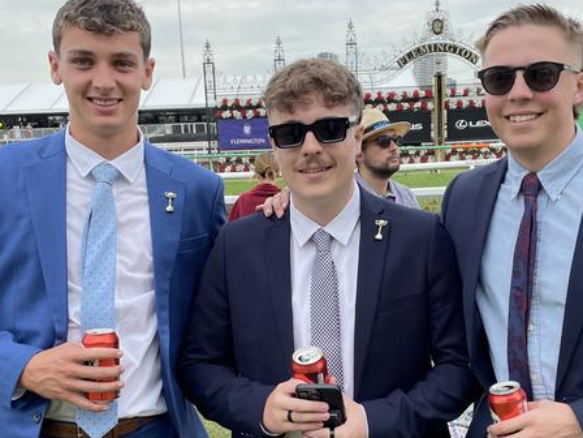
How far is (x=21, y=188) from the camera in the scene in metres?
2.28

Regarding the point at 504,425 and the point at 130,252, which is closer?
the point at 504,425

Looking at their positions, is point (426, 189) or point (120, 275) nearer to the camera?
point (120, 275)

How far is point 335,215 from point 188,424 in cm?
97

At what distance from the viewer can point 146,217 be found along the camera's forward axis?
2396mm

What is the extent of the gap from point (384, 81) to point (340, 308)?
101ft

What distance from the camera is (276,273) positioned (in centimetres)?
213

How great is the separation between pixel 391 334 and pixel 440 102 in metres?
22.0

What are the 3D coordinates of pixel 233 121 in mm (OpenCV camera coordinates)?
(-1997, -3363, 23293)

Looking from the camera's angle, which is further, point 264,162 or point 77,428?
point 264,162

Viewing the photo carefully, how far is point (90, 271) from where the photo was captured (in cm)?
223

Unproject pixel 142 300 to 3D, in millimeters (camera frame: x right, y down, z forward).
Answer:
(-509, 279, 2312)

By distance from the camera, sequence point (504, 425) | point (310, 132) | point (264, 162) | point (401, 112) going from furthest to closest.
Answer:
point (401, 112), point (264, 162), point (310, 132), point (504, 425)

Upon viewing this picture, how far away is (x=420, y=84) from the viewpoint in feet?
99.4

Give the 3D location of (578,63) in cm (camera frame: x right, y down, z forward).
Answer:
(90, -49, 204)

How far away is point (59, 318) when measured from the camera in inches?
86.8

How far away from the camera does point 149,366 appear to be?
2.33 metres

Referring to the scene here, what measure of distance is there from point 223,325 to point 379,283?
546mm

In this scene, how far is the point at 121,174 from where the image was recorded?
7.81 feet

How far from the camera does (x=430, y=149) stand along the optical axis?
71.6 feet

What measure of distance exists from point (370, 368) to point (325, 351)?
0.15 m

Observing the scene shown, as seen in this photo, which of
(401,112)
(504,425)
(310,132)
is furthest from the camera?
(401,112)

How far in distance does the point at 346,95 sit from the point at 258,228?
1.74 feet
